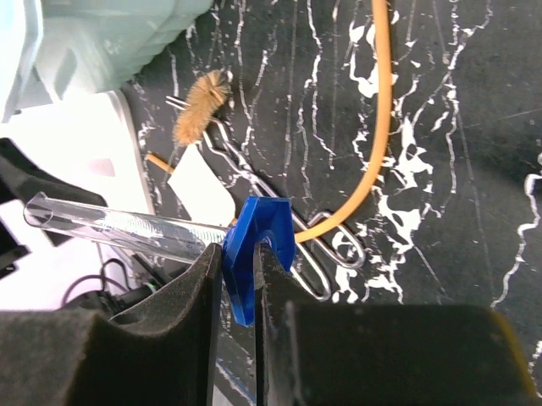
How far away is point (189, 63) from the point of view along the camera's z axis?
1.122ft

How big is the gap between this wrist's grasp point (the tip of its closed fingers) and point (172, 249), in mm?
44

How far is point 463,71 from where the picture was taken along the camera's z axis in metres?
0.18

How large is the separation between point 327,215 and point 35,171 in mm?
229

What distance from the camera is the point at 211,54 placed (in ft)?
1.03

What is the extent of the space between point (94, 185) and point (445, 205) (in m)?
0.60

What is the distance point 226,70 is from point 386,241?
7.38 inches

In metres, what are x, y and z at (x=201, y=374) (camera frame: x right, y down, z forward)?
(-0.016, 0.039, 0.082)

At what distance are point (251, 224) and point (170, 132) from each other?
296 mm

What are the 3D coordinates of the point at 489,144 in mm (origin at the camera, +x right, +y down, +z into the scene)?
(104, -28, 178)

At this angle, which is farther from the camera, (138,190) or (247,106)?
(138,190)

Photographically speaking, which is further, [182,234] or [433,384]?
[182,234]

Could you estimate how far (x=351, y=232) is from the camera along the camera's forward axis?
257mm

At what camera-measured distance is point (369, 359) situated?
3.1 centimetres

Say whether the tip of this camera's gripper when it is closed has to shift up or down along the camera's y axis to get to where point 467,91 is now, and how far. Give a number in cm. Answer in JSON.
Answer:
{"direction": "up", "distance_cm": 7.3}

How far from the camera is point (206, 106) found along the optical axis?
0.30m

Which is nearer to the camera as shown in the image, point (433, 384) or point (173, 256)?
point (433, 384)

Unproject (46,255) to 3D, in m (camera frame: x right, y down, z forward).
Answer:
(-0.466, 0.108, 0.737)

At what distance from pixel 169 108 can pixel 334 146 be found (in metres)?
0.22

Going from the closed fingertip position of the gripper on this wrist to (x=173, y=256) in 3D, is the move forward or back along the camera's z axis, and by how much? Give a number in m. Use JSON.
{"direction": "forward", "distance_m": 0.029}

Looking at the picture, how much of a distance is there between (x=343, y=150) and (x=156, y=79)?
25.5 cm

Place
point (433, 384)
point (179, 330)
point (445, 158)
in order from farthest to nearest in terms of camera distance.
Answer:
point (445, 158)
point (179, 330)
point (433, 384)

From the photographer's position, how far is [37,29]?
0.639ft

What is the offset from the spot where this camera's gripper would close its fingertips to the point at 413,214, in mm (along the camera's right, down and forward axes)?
(97, -12, 69)

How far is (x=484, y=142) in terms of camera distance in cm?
17.9

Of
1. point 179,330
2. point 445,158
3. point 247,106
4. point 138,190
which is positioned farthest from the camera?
point 138,190

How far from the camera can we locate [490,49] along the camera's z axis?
167 millimetres
